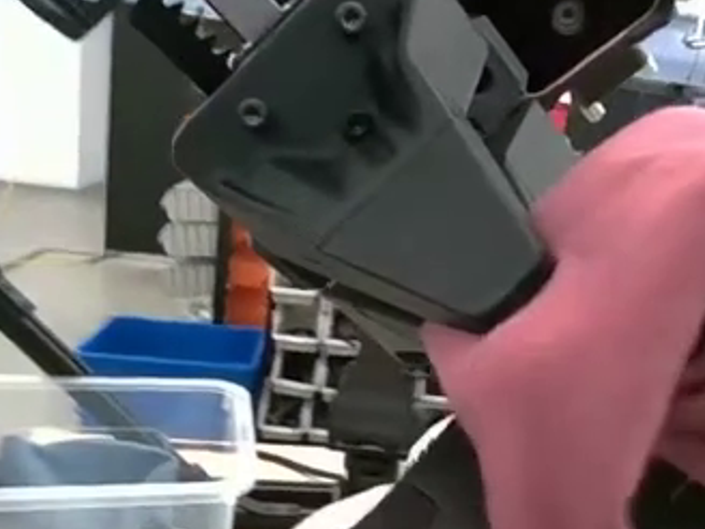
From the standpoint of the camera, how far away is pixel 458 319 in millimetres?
90

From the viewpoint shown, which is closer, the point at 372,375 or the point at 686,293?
the point at 686,293

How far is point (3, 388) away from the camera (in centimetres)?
61.1

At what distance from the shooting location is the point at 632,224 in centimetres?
7.1

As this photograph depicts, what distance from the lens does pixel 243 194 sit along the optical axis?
0.421ft

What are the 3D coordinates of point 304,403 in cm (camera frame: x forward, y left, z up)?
(238.8, 15.7, -47.5)

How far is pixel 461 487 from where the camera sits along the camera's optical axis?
0.231 feet

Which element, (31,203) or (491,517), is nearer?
(491,517)

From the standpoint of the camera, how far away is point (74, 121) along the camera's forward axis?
5.352m

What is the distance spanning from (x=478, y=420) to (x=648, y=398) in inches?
0.69

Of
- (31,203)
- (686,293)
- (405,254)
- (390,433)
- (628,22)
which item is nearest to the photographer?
(686,293)

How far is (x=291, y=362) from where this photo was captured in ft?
7.892

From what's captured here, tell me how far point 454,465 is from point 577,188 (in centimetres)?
3.8

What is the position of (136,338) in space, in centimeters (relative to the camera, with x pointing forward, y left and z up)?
(266.2, 77.8, -27.8)

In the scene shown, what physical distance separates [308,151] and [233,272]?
271.2 centimetres

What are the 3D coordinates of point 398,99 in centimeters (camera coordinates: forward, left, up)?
(11.8, -0.8, 2.7)

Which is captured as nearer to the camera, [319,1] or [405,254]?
[405,254]

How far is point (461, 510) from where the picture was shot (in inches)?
2.57

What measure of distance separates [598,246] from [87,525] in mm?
460

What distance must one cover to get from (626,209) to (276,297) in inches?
96.10

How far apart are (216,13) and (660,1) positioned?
105 mm

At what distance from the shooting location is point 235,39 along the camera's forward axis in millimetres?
146

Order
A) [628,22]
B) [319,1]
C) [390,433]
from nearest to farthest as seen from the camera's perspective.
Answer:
1. [319,1]
2. [628,22]
3. [390,433]
